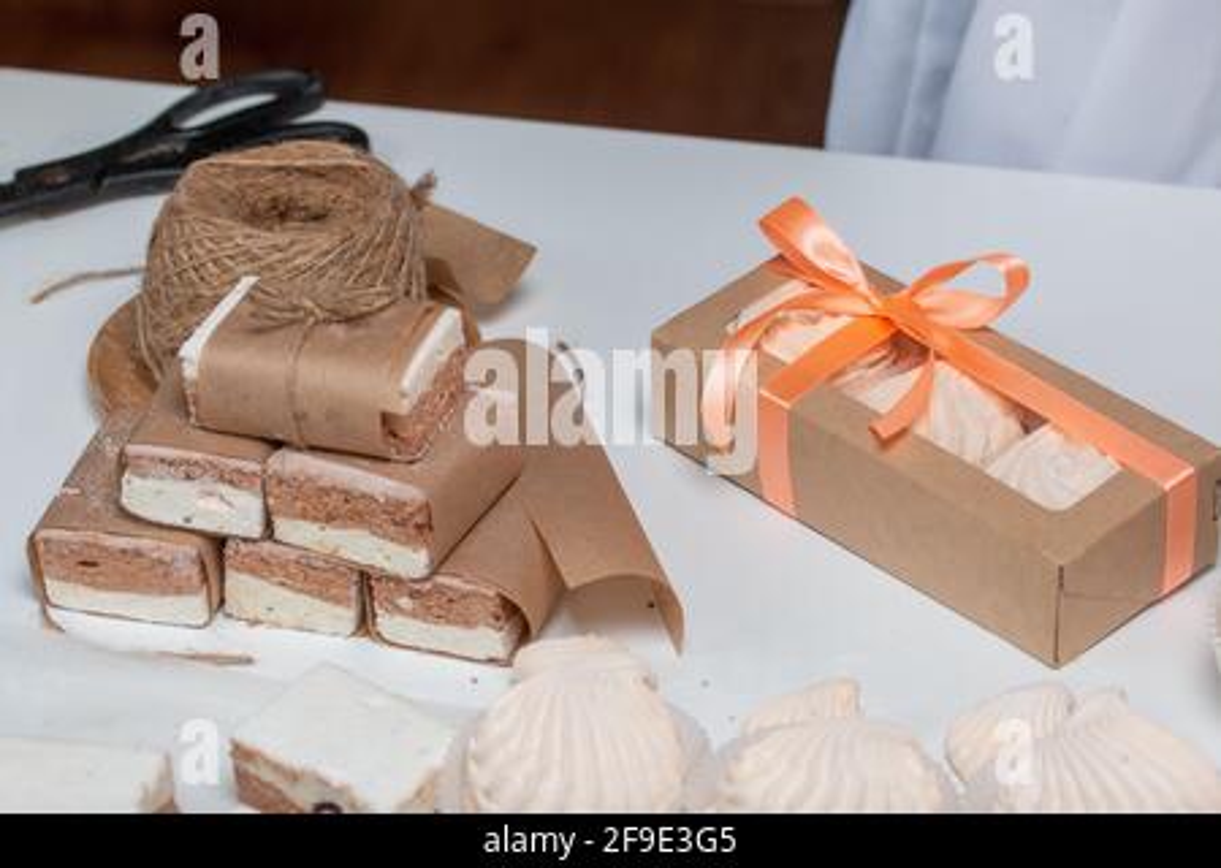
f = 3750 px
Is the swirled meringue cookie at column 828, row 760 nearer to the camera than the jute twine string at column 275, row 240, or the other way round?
swirled meringue cookie

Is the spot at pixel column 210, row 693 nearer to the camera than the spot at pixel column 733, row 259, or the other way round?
spot at pixel column 210, row 693

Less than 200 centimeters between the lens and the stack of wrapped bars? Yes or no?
Yes.

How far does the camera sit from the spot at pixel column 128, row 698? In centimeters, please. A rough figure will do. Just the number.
119

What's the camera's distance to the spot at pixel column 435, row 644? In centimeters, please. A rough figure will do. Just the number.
121

